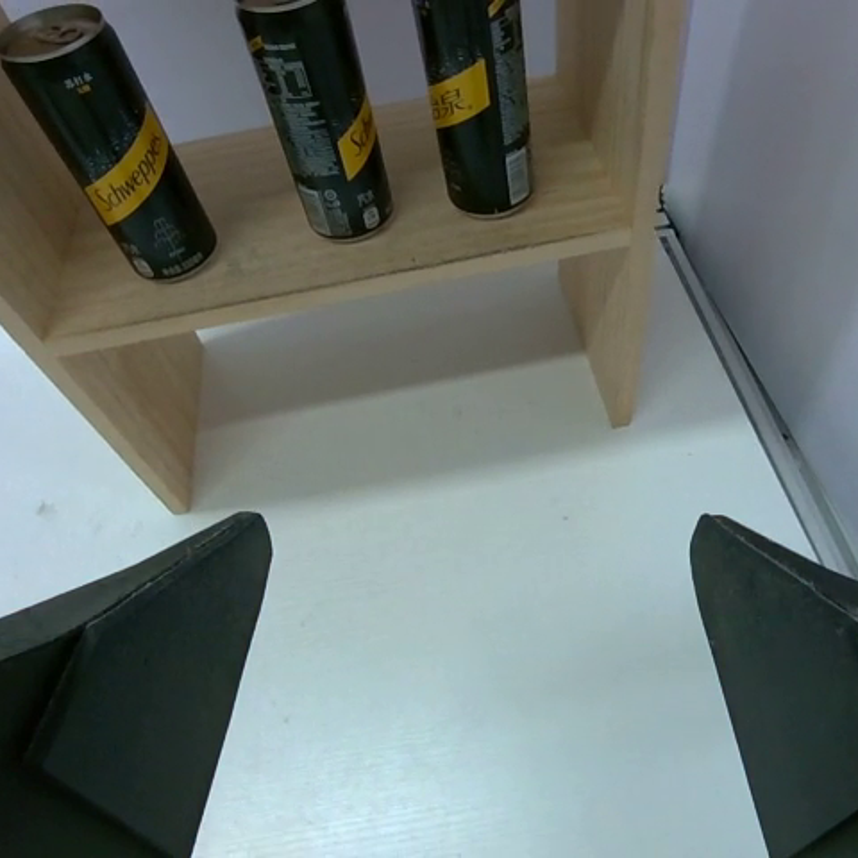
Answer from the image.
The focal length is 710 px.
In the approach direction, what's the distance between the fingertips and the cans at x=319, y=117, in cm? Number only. 28.6
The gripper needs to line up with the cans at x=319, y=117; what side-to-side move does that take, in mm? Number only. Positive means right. -86
